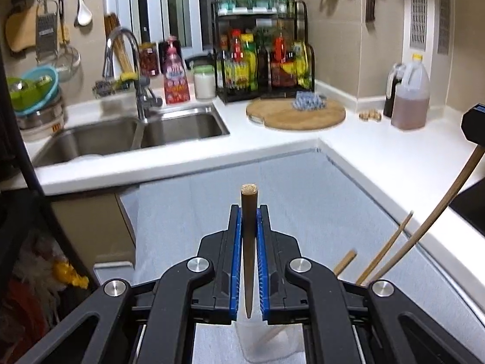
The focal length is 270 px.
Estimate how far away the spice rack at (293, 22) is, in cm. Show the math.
True span ≈ 42.6 cm
Opposite edges: (213, 53), (313, 49)
Span in the image = √((313 − 213)² + (53 − 49)²) = 100 px
Depth = focal length × true span ÷ span in the image = 270 × 42.6 ÷ 100 = 115.0 cm
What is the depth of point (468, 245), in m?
0.33
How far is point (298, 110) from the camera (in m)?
0.91
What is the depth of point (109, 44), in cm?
73.1
